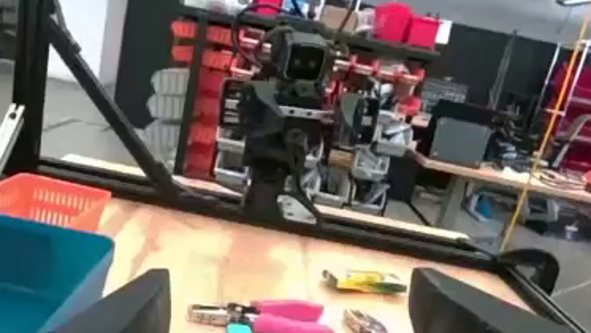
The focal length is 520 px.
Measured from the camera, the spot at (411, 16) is 8.0 ft away.
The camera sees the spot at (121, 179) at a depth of 2.5 ft.
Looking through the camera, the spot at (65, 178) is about 2.4 ft away.
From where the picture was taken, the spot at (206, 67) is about 8.6 ft away.
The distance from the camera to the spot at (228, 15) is 8.2 ft.
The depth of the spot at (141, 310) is 0.3 ft.
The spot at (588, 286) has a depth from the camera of 11.3 ft.
